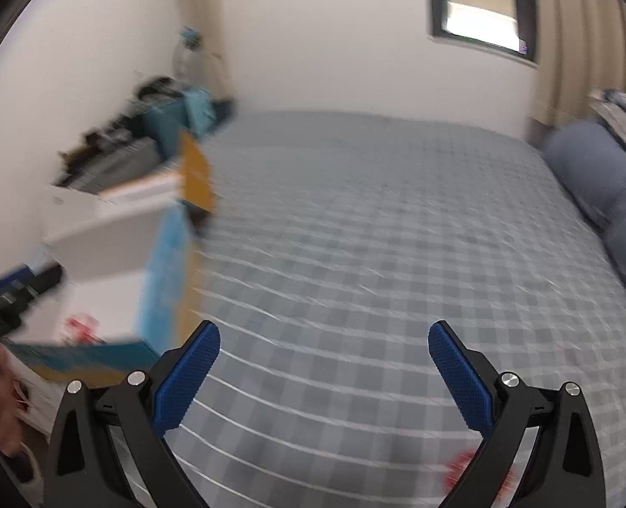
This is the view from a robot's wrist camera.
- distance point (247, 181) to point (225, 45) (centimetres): 93.8
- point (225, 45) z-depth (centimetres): 94.0
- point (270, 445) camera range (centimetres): 19.6
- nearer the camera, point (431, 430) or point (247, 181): point (431, 430)
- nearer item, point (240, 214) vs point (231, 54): point (240, 214)
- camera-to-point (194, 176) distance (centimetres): 43.4
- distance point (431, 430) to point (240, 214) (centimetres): 50.1
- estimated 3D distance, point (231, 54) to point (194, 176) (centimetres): 103.1
